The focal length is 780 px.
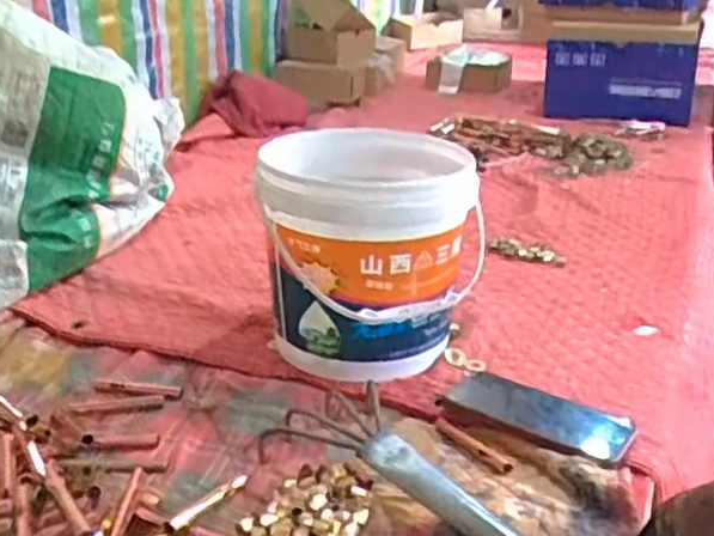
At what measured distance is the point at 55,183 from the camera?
0.972 meters

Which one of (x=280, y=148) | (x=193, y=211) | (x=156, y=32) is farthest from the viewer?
(x=156, y=32)

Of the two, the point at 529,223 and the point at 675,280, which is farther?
the point at 529,223

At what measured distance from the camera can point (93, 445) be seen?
27.25 inches

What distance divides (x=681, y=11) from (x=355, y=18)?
939 mm

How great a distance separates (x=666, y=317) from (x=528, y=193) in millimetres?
512

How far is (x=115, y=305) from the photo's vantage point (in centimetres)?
93.1

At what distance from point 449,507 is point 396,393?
0.626ft

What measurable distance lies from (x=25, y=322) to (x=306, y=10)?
1.490 m

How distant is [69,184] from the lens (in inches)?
39.01

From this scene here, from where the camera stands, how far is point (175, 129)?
4.616ft

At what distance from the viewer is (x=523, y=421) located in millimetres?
669

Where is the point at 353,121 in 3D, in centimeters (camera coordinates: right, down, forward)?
(-0.9, -39.2, 210.1)

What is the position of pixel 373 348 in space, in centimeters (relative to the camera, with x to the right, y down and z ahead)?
(1.6, 7.8, 75.8)

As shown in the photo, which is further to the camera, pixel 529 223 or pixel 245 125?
pixel 245 125

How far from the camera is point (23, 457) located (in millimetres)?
616

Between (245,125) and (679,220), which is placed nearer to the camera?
(679,220)

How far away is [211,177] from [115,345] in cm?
59.9

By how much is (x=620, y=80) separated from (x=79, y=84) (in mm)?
1174

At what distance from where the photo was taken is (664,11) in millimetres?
1643

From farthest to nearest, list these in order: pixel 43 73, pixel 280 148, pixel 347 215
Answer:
1. pixel 43 73
2. pixel 280 148
3. pixel 347 215

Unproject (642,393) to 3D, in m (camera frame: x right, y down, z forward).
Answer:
(0.270, 0.118, 0.730)

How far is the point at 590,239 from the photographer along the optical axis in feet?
3.662
